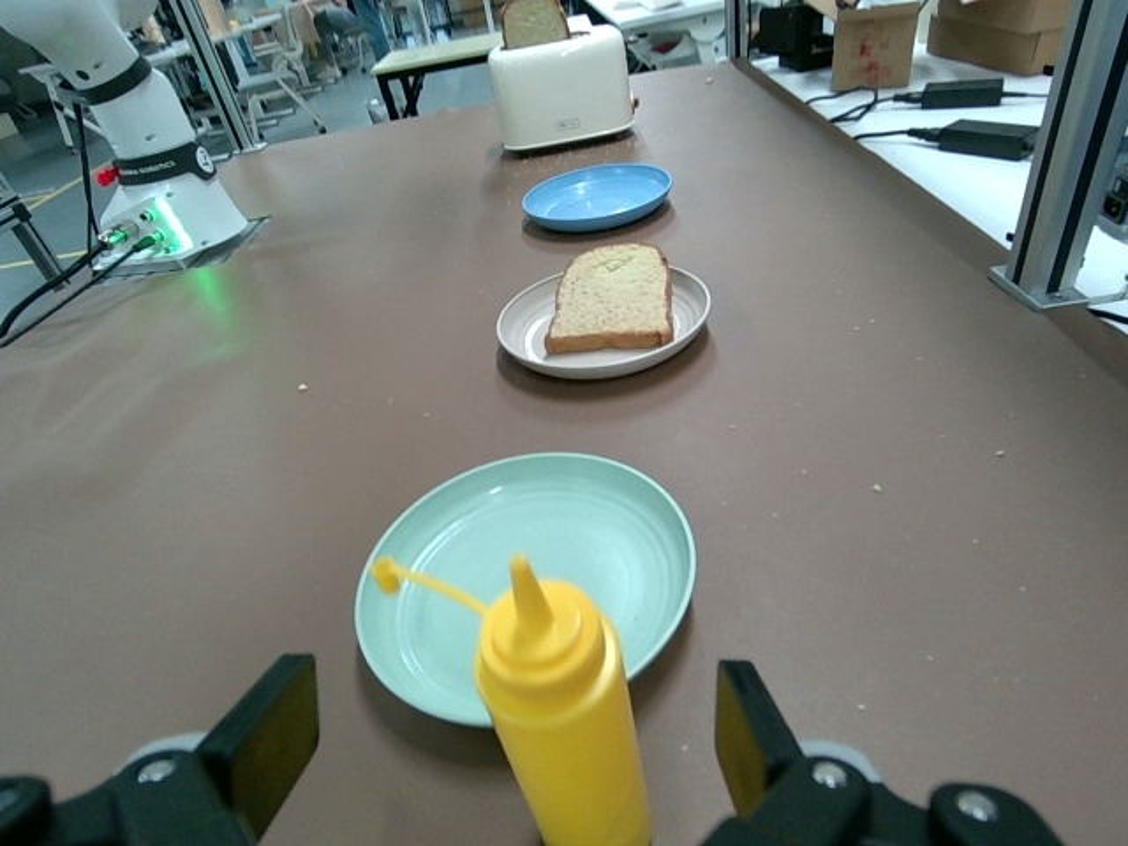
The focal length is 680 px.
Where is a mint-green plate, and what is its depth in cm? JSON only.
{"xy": [593, 524], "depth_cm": 44.1}
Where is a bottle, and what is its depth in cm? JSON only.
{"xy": [550, 677], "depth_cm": 19.2}
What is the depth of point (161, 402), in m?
0.678
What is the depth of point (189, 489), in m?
0.555
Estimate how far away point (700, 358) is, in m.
0.587
